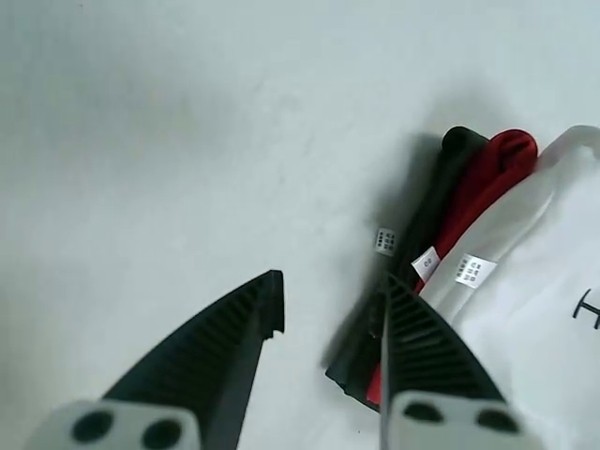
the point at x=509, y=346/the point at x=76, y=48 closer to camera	The point at x=76, y=48.
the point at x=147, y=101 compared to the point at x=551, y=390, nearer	The point at x=147, y=101.
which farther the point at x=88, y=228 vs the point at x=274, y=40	The point at x=274, y=40.
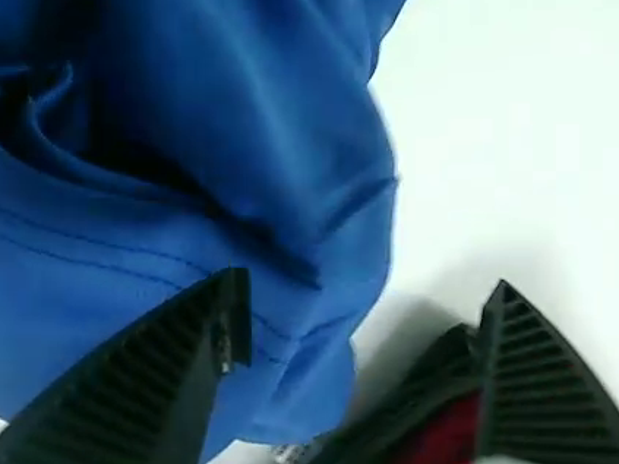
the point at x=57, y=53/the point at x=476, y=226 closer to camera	The point at x=57, y=53.
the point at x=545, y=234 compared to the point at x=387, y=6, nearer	The point at x=387, y=6.
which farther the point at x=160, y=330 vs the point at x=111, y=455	The point at x=160, y=330.
